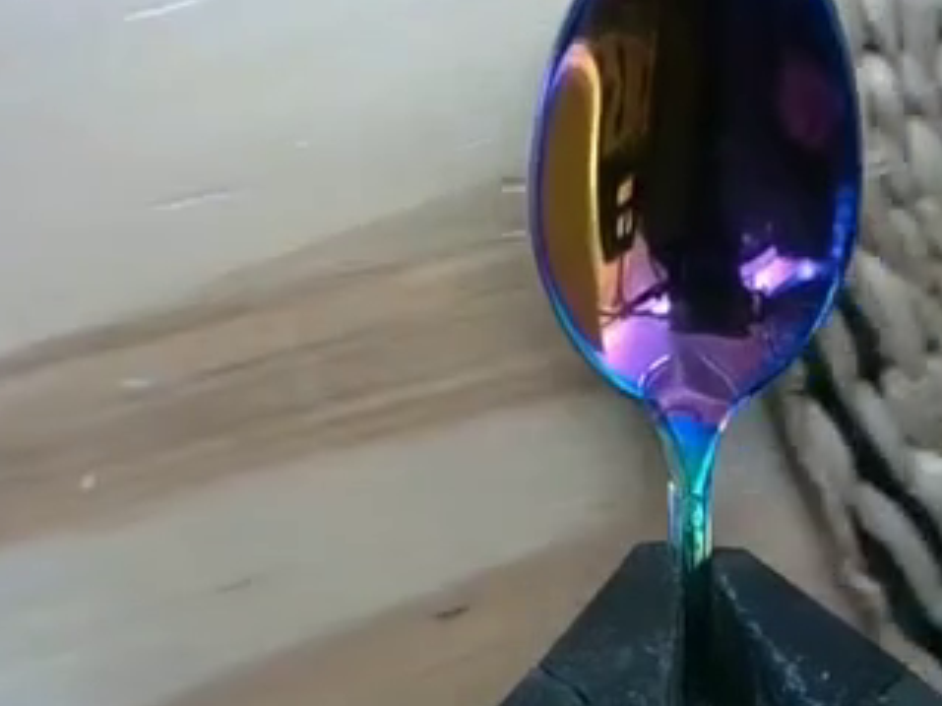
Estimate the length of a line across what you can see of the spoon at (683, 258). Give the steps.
Actual size ≈ 3.3 cm
Endpoints: (531, 243), (843, 274)
Size in the image = √((843 − 531)² + (274 − 243)²) = 314 px
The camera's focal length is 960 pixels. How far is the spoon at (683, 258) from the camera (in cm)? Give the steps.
Distance from the camera = focal length × actual size ÷ size in the image = 960 × 3.3 ÷ 314 = 10.1 cm
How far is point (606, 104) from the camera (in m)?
0.10
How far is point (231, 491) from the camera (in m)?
0.11
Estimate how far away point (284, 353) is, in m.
0.11
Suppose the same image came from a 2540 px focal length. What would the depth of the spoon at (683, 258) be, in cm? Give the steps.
Distance from the camera = focal length × actual size ÷ size in the image = 2540 × 3.3 ÷ 314 = 26.7 cm
